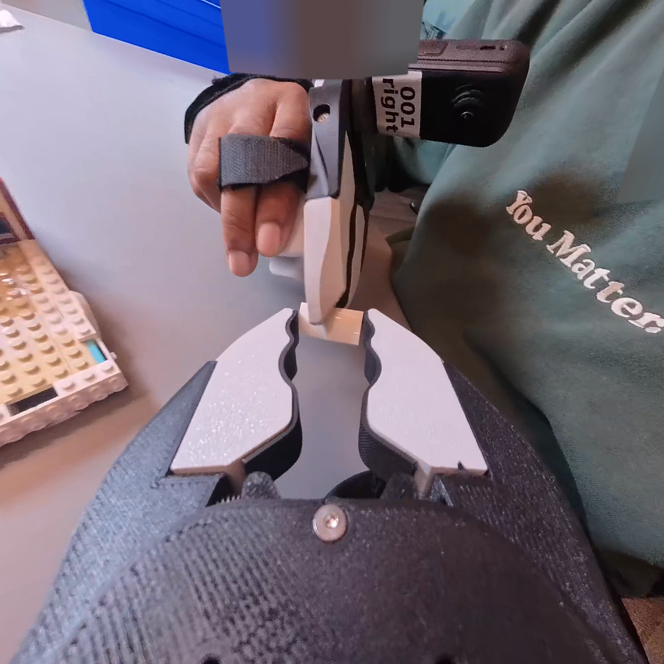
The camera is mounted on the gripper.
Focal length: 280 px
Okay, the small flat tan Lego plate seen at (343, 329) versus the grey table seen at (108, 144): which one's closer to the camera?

small flat tan Lego plate

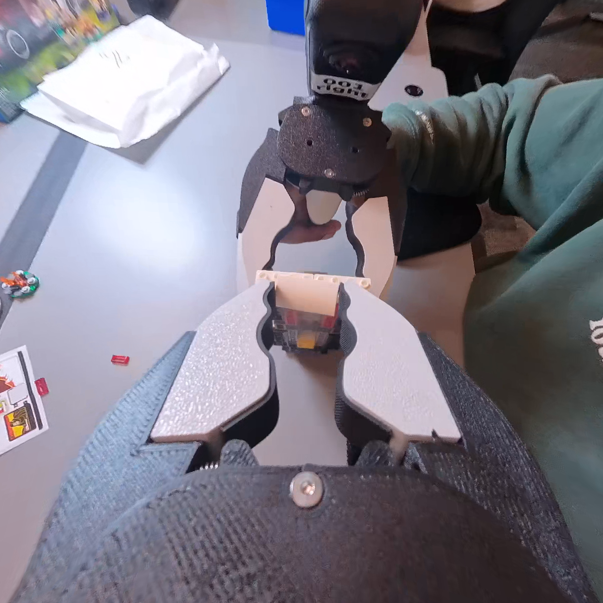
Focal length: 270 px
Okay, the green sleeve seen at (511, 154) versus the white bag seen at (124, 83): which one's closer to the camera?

green sleeve

